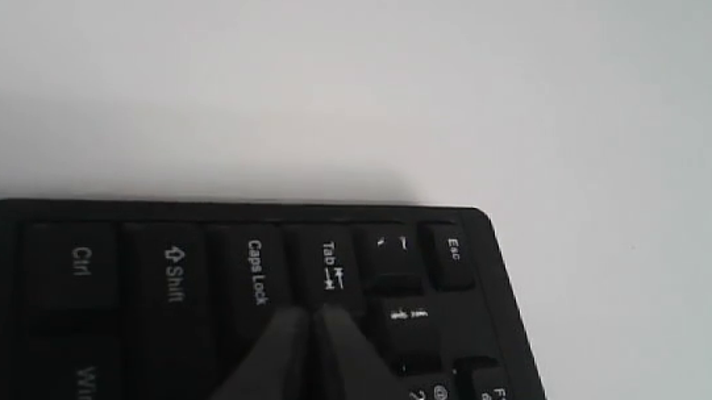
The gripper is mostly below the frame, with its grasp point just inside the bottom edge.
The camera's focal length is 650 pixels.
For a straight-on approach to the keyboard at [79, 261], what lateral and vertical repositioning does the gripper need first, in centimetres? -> The move is 4.6 centimetres left and 1.7 centimetres up.
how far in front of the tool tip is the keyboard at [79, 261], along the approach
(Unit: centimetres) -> 1.8 centimetres more.
